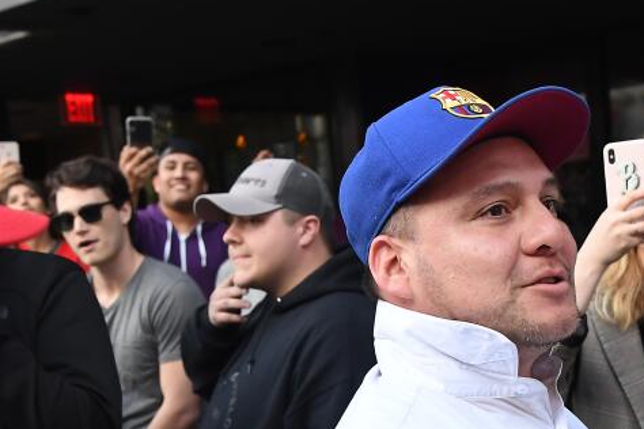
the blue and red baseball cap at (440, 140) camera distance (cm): 143.2
